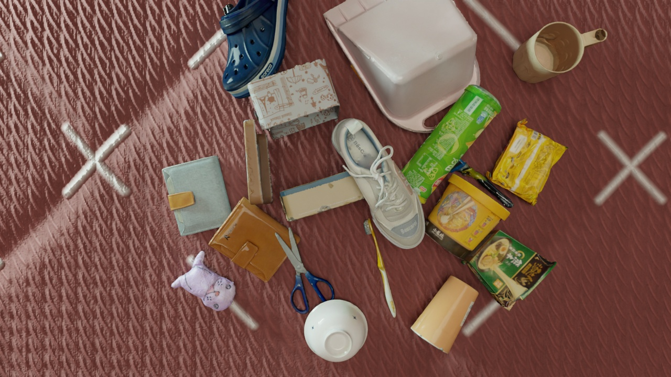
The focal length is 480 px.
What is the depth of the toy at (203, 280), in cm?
88.0
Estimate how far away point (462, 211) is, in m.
0.789
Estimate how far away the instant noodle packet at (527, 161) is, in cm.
87.6
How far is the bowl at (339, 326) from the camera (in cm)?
86.5
